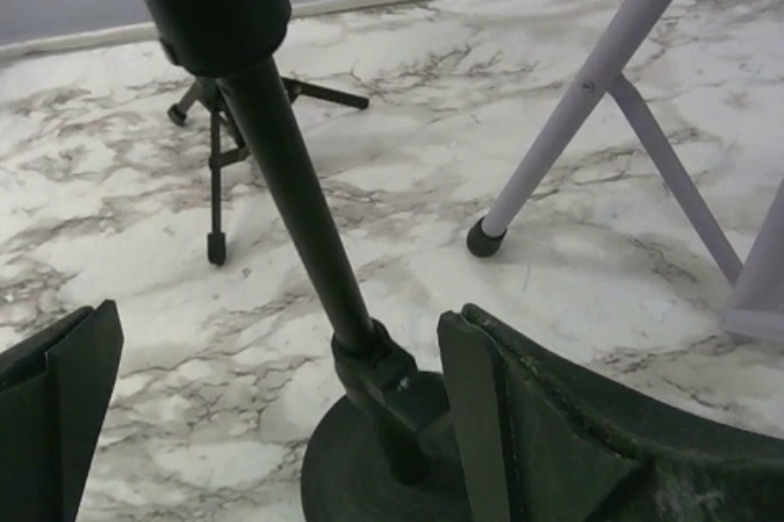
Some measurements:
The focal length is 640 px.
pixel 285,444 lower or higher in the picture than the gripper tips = lower
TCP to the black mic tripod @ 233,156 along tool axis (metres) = 0.261
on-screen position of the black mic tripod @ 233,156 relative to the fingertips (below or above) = above
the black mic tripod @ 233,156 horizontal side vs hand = left
